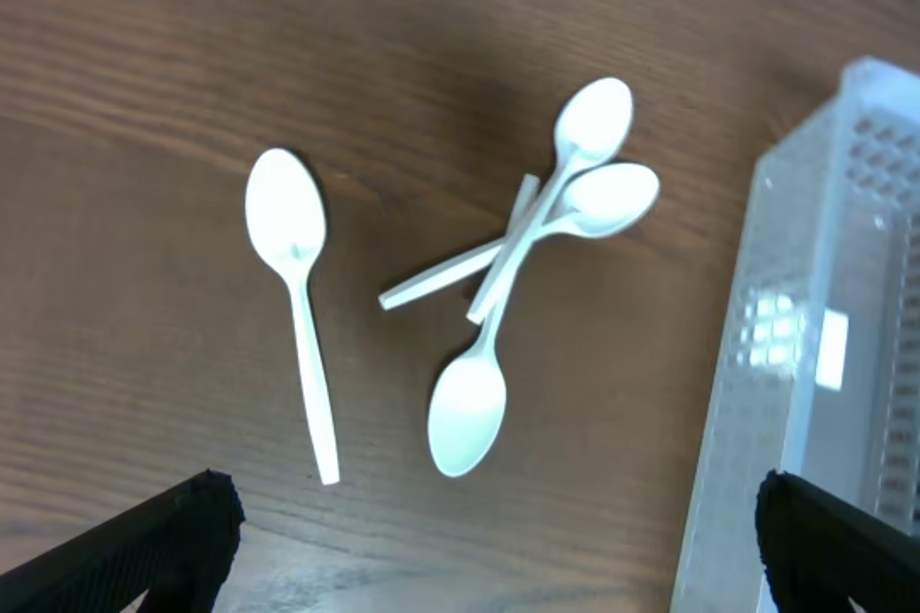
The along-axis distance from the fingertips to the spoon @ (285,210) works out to 200mm.
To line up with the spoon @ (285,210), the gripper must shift left.
